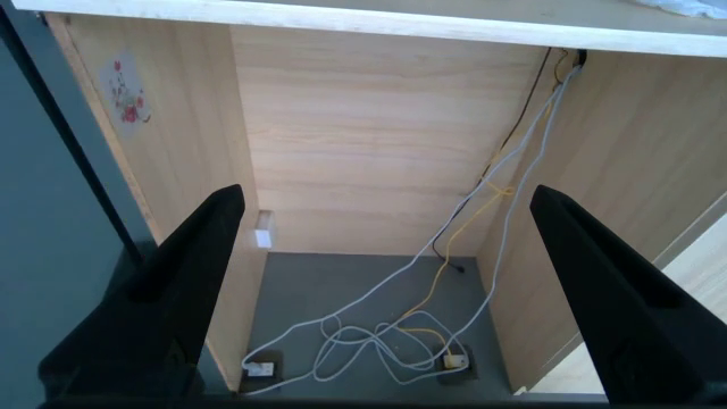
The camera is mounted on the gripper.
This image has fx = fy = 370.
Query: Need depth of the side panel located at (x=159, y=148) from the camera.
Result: 49.9 cm
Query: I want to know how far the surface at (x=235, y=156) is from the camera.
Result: 87.2 cm
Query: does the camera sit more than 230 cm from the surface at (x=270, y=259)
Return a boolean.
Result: false
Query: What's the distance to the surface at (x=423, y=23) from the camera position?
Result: 30.2 cm
